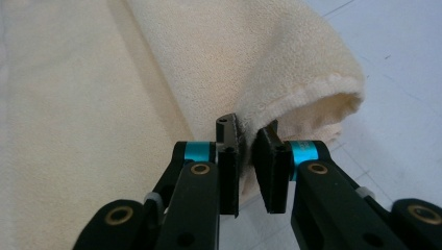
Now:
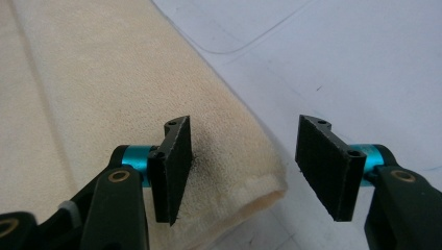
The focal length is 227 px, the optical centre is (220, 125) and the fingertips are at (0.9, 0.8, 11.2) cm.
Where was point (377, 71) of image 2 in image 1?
out of view
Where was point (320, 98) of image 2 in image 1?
[389, 65]
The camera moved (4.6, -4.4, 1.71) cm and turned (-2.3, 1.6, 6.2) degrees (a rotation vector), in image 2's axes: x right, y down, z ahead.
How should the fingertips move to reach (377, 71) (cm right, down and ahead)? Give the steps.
In image 1: out of view, so can't triangulate
Depth ≈ 14.3 cm
Right of the camera ≈ 10.1 cm
Down from the camera ≈ -3.5 cm
From the fingertips = (right, down, depth) - fingertips = (10.1, -3.5, 14.3) - (0.9, 0.8, 11.2) = (9.2, -4.3, 3.1) cm
Between the fingers? no
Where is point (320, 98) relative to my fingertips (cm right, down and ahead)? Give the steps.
In image 1: (389, 65)
Lens distortion: small
With the camera's turn undone = (389, 65) rotated by (2.3, -1.6, -6.2) degrees = (374, 39)
Parallax in y = 39 - 98 = -59 px
Pixels from centre = 39 - 125 = -86 px
Depth = (focal length × move down - pixels from centre × move ahead) / parallax = (227 × (-4.4) - (-86) × 1.71) / (-59) = (-998.8 - (-147.06)) / (-59) = -851.74 / (-59) = 14.4 cm
Right of the camera = (x - centre x) × depth / focal length = (320 - 220) × 14.4 / 227 = 6.3 cm
Down from the camera = (y - centre y) × depth / focal length = (98 - 125) × 14.4 / 227 = -1.7 cm
From the fingertips = (right, down, depth) - fingertips = (6.3, -1.7, 14.4) - (0.9, 0.8, 11.2) = (5.4, -2.5, 3.2) cm
Between the fingers? no
